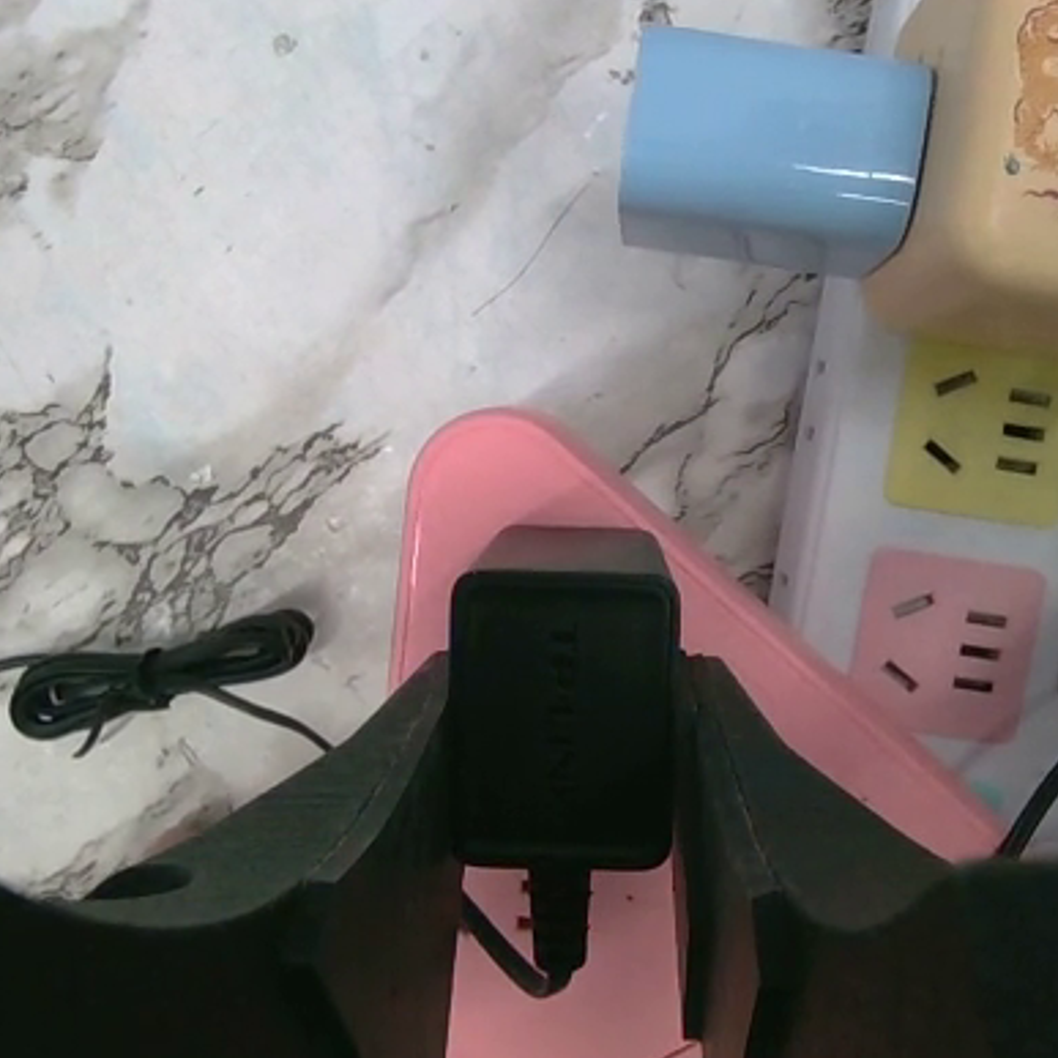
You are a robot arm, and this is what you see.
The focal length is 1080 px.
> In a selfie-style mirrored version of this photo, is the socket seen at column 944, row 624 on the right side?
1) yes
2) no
2
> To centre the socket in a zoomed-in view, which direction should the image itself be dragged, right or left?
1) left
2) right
1
